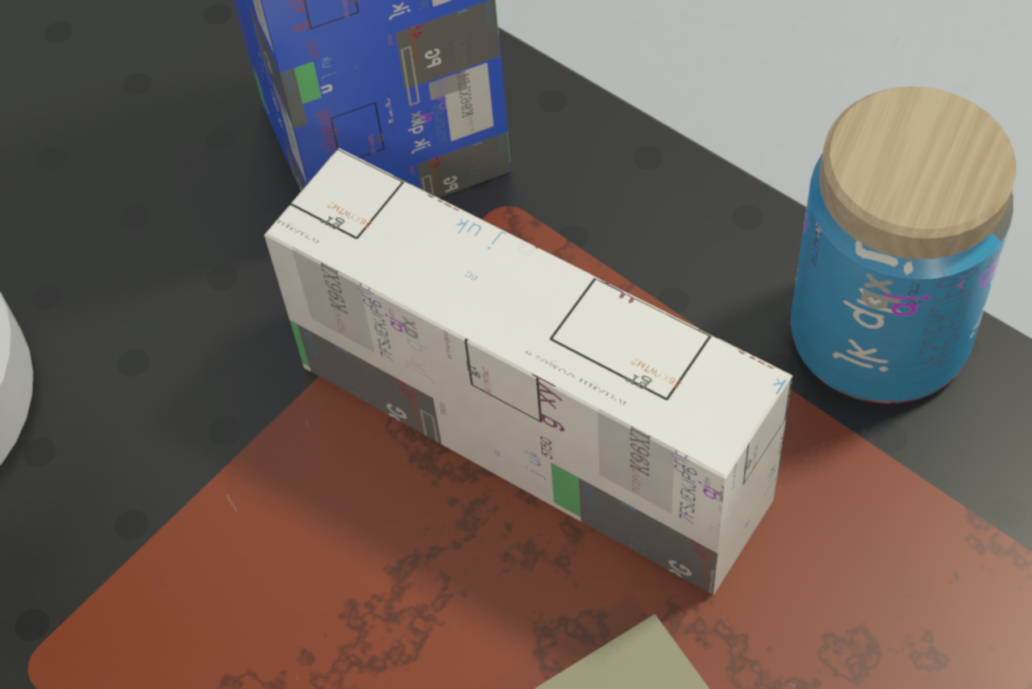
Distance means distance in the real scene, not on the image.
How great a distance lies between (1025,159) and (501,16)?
18.94 inches

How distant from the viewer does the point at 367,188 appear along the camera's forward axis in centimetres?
57.0

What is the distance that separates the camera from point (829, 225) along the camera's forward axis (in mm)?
553

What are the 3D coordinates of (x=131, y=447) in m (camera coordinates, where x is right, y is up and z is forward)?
(-0.134, -0.036, 0.621)

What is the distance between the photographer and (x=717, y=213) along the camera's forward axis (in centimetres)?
66.0

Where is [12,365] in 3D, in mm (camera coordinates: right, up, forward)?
(-172, -7, 610)

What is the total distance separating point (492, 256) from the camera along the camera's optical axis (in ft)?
1.82

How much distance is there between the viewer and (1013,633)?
1.863 ft

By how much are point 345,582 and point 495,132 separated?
17.5 cm

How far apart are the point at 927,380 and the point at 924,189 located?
0.285 feet

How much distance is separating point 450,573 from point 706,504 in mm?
102

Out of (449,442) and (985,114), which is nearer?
(985,114)

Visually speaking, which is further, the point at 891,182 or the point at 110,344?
the point at 110,344

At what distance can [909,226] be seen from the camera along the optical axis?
0.53 meters

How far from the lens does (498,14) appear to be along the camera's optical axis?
5.350 ft

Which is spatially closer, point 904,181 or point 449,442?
point 904,181

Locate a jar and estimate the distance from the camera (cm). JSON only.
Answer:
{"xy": [901, 243], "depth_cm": 53.3}

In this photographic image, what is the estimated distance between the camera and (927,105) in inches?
21.76
